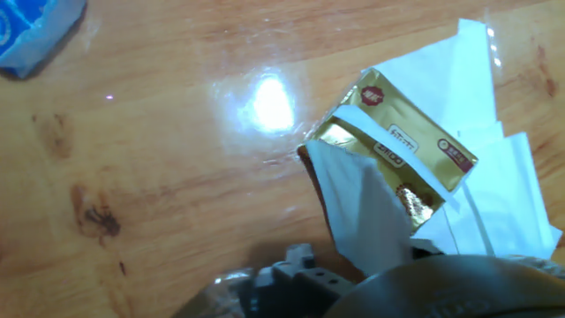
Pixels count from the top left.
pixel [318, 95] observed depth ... 38 cm
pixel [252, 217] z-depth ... 37 cm
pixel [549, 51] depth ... 39 cm
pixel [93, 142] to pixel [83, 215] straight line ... 7 cm
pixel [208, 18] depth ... 37 cm
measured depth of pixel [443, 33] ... 39 cm
